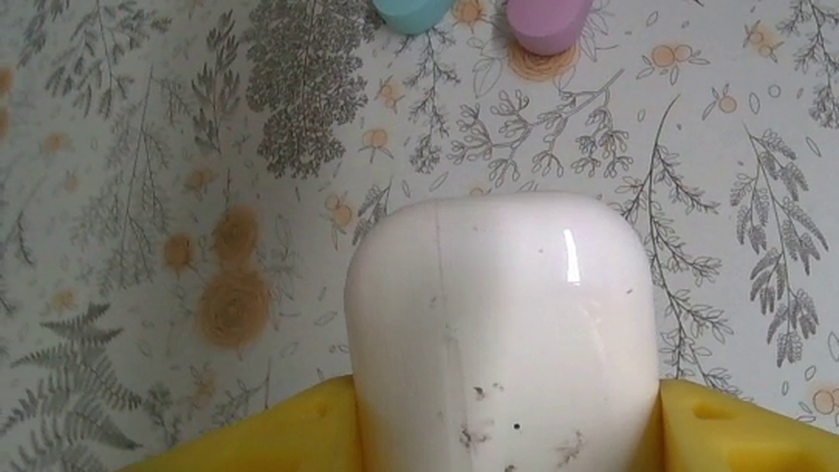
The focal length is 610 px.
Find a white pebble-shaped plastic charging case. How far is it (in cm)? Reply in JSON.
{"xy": [500, 311], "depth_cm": 7.8}
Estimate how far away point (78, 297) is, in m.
0.357
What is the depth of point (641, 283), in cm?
8.5
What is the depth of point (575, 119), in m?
0.314
